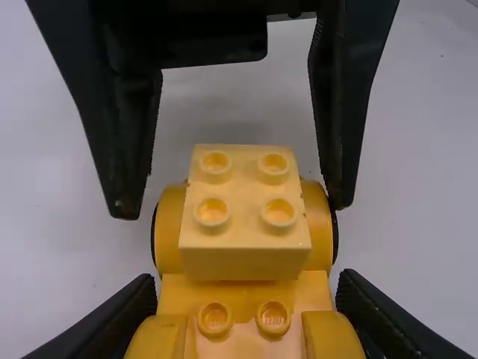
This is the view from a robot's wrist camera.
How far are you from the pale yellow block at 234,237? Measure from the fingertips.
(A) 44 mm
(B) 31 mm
B
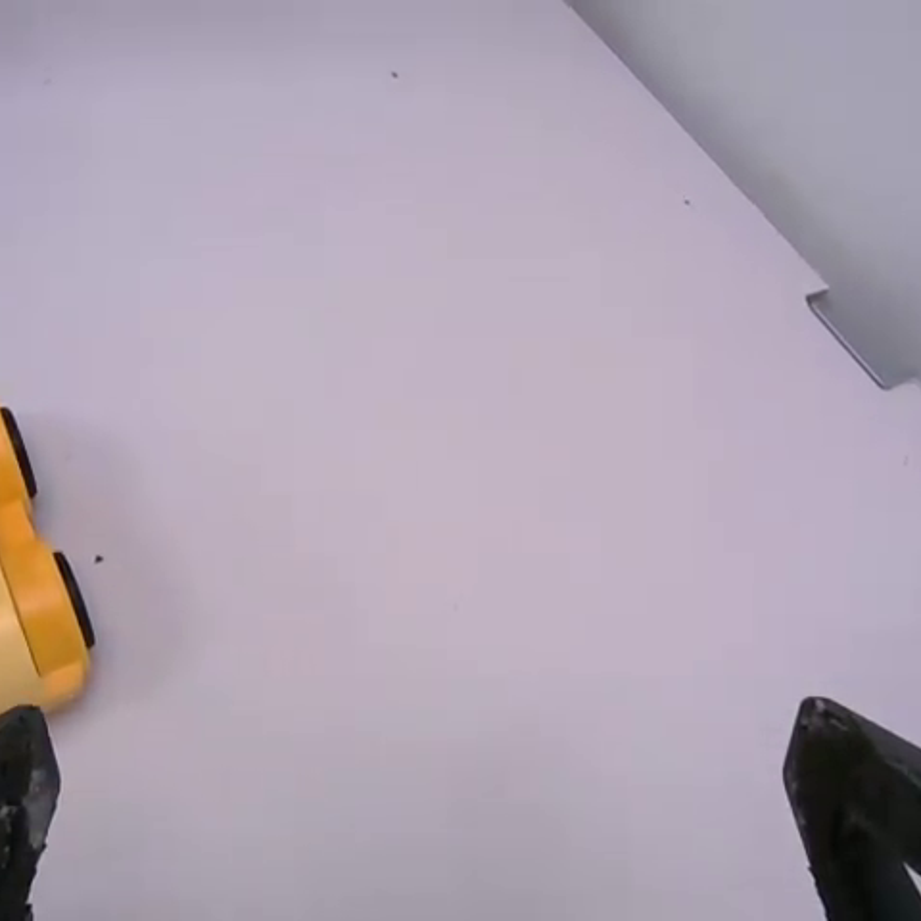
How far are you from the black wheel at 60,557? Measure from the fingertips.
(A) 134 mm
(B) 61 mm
A
